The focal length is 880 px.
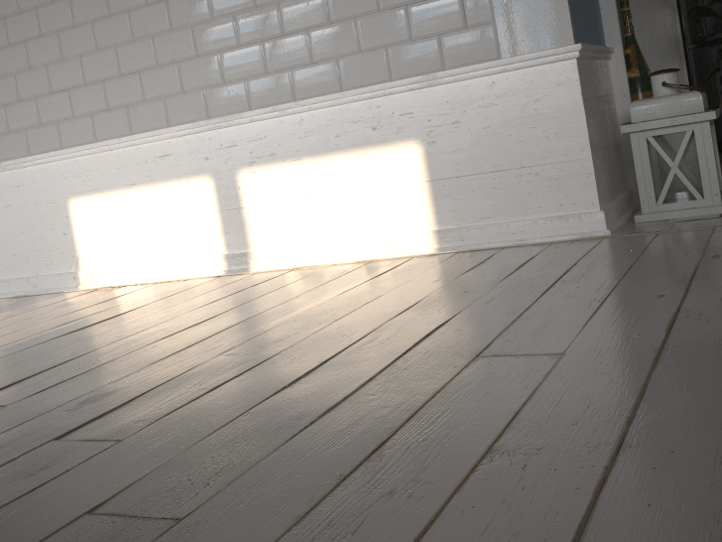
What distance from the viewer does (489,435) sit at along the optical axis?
3.92ft

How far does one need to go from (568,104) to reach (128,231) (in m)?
1.85

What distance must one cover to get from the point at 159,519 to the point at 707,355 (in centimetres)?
85

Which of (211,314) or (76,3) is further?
(76,3)

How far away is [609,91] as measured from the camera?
3.11 metres

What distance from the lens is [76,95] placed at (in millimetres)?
3517

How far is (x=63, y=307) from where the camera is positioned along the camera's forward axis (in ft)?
10.6

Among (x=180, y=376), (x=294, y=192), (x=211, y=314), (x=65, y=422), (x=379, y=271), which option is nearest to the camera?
(x=65, y=422)

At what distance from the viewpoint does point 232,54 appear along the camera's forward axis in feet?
10.4

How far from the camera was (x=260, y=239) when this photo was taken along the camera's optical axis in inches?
130

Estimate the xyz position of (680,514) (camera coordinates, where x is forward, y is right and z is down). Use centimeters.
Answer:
(90, 31, 24)

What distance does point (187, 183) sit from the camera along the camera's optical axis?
3.40 meters

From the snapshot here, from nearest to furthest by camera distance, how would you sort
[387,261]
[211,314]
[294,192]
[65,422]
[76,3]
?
[65,422] → [211,314] → [387,261] → [294,192] → [76,3]

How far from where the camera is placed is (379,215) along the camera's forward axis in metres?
3.07

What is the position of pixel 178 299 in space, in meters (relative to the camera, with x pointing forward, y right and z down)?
(2.94, -0.61, 0.09)

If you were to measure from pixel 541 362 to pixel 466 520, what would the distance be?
0.58m

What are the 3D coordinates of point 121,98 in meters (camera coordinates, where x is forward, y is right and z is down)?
(3.42, -0.95, -0.68)

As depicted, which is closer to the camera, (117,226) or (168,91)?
(168,91)

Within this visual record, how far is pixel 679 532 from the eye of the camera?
2.84 feet

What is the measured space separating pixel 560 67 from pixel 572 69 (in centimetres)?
4

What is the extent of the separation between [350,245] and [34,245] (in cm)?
156

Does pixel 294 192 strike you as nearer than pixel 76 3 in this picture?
Yes

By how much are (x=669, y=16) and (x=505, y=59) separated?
268 cm
